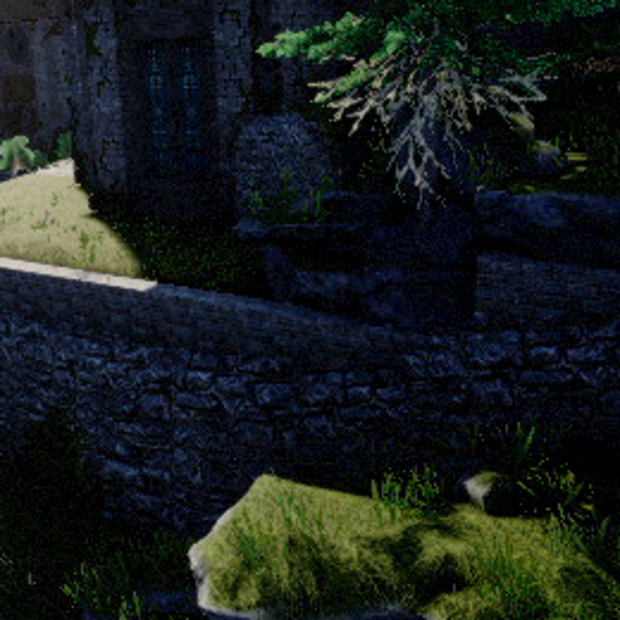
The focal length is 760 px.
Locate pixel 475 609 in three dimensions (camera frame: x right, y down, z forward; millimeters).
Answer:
(1537, 2869, 8516)

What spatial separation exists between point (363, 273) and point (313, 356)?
158 cm

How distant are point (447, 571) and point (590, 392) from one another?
10.4 ft

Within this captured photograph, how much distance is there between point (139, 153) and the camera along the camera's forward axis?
18.3 meters

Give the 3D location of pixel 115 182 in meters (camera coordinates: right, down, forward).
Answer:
(-5.02, -3.30, 18.83)

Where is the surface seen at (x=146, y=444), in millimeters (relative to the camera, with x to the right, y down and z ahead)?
(-2999, 2344, 13913)

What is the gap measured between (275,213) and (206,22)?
241 inches

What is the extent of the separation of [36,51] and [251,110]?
1034 inches

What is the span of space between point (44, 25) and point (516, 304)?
33941mm

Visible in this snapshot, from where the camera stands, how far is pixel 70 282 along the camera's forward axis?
14586 mm

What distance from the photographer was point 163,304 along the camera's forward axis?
45.0ft

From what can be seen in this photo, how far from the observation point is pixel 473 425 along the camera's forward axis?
11.5m

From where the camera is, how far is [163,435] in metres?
13.7

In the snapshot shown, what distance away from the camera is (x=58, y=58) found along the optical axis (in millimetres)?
37282

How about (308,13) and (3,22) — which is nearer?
(308,13)

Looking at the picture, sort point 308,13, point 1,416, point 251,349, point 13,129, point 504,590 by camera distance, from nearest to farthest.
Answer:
1. point 504,590
2. point 251,349
3. point 1,416
4. point 308,13
5. point 13,129

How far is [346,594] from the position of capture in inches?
351

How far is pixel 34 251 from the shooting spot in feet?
54.9

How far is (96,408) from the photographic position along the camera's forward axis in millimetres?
14318

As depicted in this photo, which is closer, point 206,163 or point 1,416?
point 1,416

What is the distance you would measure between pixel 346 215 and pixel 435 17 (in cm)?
393

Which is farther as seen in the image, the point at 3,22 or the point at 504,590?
the point at 3,22

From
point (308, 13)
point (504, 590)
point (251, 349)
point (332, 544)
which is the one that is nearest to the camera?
point (504, 590)
